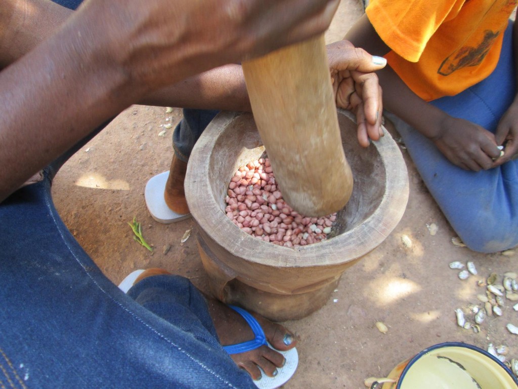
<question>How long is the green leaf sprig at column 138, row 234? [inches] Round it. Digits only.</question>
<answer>3</answer>
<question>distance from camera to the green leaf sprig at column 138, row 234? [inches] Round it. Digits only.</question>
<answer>36</answer>
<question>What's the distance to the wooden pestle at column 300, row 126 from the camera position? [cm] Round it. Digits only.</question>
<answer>50</answer>
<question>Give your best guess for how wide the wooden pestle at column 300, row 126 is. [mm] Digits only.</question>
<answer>80</answer>
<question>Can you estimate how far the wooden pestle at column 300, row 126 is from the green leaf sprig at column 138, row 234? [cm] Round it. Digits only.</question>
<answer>51</answer>
